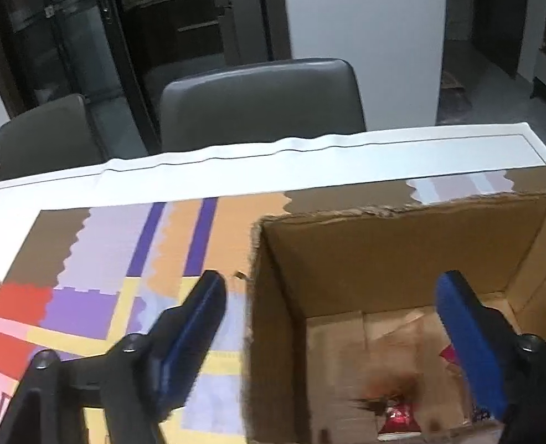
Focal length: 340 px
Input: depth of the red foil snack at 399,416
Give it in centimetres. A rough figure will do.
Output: around 23 centimetres
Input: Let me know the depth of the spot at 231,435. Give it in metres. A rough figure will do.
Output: around 0.26 metres
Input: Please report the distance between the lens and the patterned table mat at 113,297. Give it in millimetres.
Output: around 396 millimetres
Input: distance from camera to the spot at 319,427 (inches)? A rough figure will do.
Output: around 10 inches
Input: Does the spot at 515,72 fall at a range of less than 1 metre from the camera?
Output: nope
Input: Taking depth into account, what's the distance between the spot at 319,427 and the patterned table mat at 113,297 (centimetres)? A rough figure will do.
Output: around 29 centimetres
